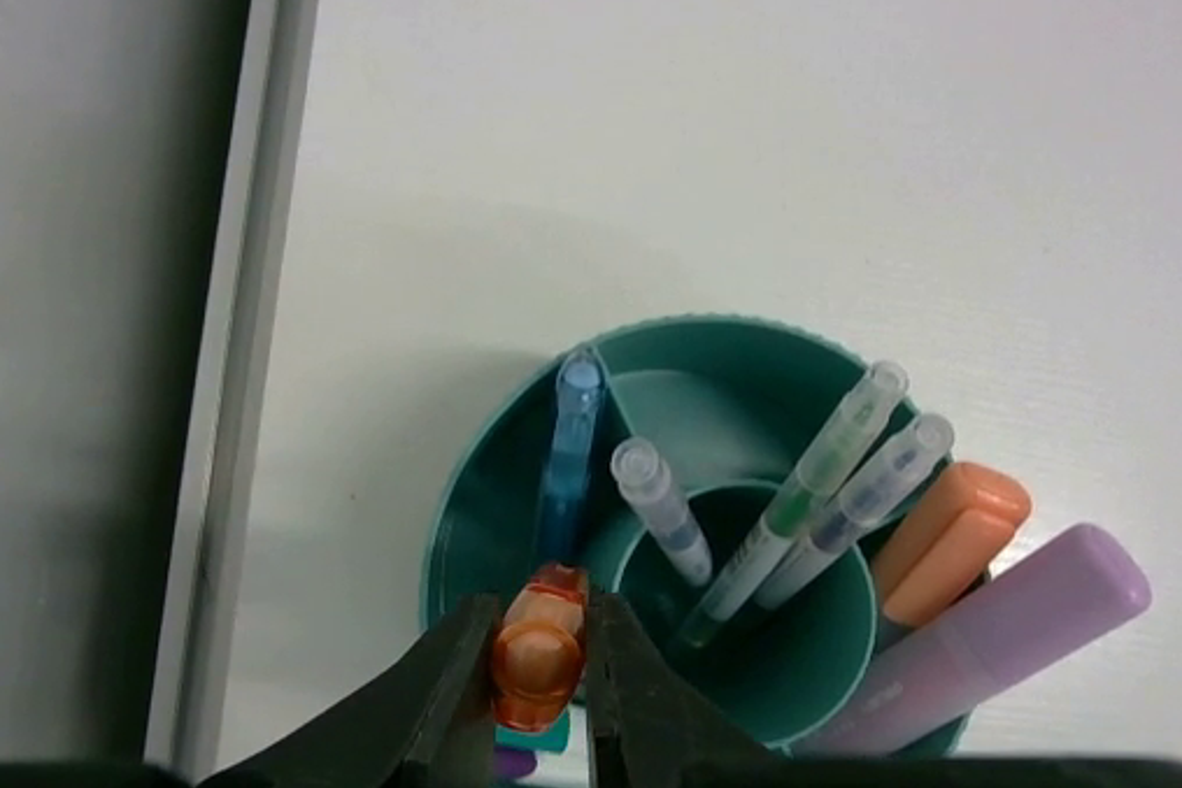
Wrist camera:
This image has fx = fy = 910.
Q: To centre the peach highlighter at (943, 533), which direction would be counterproductive to pan, left or right?
A: left
Q: Would the lilac highlighter at (1010, 631) get closer to the centre if the camera's view shifted right?
A: yes
Q: To push the teal cup closer to the lilac highlighter at (1010, 631), which way in the camera image should the gripper shove it, left or right?
A: right
Q: Suppose a tracker confused the two and placed the peach highlighter at (943, 533) at the teal cup's location. In the image, is its error toward the right or left?
A: left
